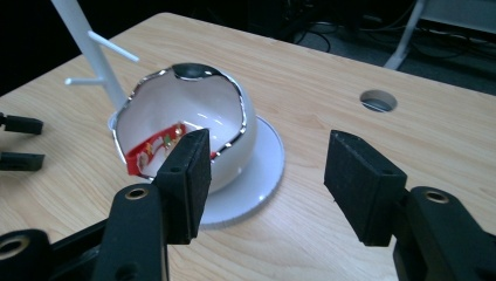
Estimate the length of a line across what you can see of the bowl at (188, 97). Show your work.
True size ≈ 13.9 cm
Edges: (119, 110), (255, 139)
Size in pixels = √((255 − 119)² + (139 − 110)²) = 139 px
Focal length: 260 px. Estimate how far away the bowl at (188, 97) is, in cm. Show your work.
Distance from the camera = focal length × true size / size in pixels = 260 × 13.9 / 139 = 26.0 cm
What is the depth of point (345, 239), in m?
0.240
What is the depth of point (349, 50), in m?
1.582
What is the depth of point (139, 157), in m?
0.219
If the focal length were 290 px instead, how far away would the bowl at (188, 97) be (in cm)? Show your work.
Distance from the camera = focal length × true size / size in pixels = 290 × 13.9 / 139 = 29.0 cm
